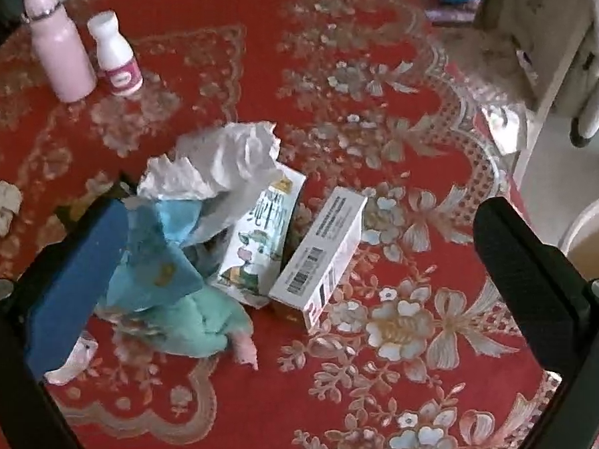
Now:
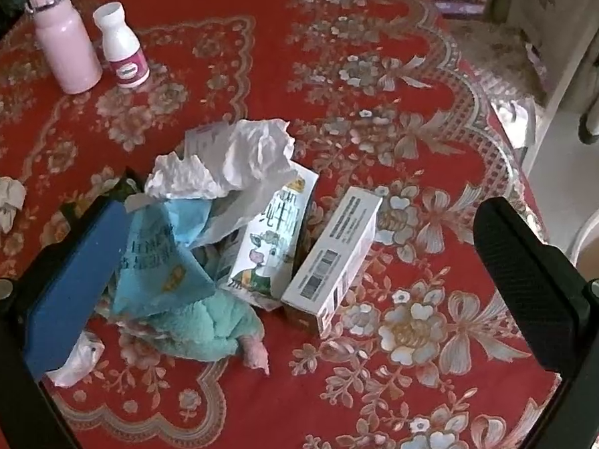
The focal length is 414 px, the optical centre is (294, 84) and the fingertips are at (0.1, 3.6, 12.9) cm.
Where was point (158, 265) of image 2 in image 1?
[149, 262]
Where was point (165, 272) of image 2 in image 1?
[156, 268]
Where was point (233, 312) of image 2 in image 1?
[223, 308]
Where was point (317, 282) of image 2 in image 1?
[304, 278]
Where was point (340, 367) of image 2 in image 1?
[328, 362]
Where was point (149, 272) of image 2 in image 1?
[140, 268]
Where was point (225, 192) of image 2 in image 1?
[214, 192]
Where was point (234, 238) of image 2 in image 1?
[223, 237]
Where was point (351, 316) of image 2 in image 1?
[339, 313]
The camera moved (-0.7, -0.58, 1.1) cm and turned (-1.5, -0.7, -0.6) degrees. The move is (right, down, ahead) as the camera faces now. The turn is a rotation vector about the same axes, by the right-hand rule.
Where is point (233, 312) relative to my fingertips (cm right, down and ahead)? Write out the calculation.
In image 1: (223, 308)
Lens distortion: noticeable, but triangulation still works here
With the camera's turn undone = (223, 308) rotated by (1.5, 0.7, 0.6) degrees = (227, 293)
Shift in y = 293 - 312 = -19 px
Pixels from centre = 293 - 84 = 209 px
Depth = (focal length · move down - pixels from centre · move ahead) / shift = (414 · (-0.58) - 209 · 1.1) / (-19) = (-240.12 - 229.9) / (-19) = -470.02 / (-19) = 24.7 cm
Right of the camera ≈ -4.1 cm
Down from the camera ≈ 15.4 cm
From the fingertips = (right, down, depth) - fingertips = (-4.1, 15.4, 24.7) - (0.1, 3.6, 12.9) = (-4.2, 11.8, 11.8) cm
Would closing now pinch that exact spot? no
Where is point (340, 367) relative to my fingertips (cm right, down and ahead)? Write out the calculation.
In image 1: (328, 362)
Lens distortion: too large to triangulate
Estimated depth ≈ 23.7 cm
Right of the camera ≈ 3.2 cm
Down from the camera ≈ 19.6 cm
From the fingertips = (right, down, depth) - fingertips = (3.2, 19.6, 23.7) - (0.1, 3.6, 12.9) = (3.1, 16.0, 10.8) cm
Would closing now pinch that exact spot? no
